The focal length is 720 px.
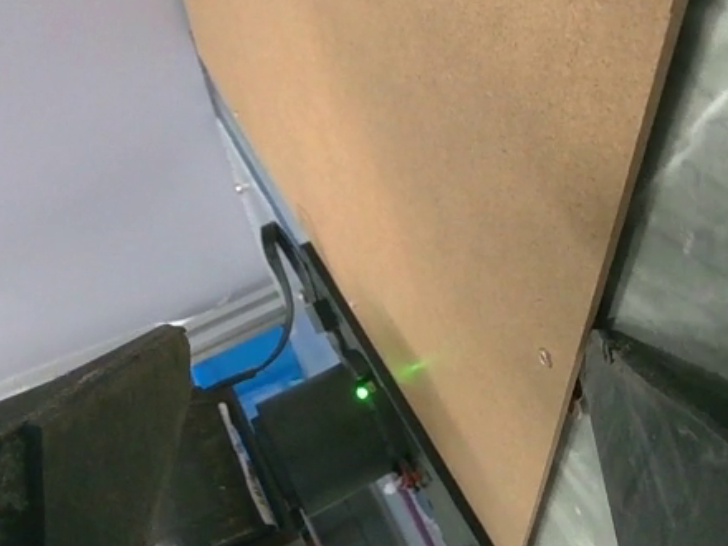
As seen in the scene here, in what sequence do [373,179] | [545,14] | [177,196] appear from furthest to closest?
[177,196], [373,179], [545,14]

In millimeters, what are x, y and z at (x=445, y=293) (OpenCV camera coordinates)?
(26, 6, 223)

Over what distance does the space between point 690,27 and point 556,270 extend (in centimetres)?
6.7

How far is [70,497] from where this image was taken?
0.101 meters

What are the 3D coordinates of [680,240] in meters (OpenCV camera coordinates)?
(0.050, -0.005, 0.111)

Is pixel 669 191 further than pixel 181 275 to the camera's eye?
No

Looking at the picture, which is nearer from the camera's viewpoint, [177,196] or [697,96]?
[697,96]

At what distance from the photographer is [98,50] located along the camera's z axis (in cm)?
49.2

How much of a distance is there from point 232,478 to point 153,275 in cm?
38.8

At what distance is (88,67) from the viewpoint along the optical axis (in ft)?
1.637

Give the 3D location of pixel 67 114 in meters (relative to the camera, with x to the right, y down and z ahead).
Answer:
(-0.209, -0.112, 0.518)

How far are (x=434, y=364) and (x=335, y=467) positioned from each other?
0.106 meters

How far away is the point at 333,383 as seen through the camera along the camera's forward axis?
0.363 m

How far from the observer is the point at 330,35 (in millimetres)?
227

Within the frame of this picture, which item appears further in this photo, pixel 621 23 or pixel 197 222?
pixel 197 222

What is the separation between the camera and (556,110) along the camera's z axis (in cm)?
12.3

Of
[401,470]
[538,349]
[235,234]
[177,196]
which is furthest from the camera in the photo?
[235,234]

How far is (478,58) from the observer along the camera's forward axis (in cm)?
14.2

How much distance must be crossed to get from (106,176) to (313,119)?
335 mm

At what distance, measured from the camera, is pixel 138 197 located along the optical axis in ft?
1.975

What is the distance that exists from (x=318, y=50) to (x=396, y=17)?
0.076 metres

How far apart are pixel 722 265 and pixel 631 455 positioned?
0.035 meters

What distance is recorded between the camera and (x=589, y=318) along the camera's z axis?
0.146m
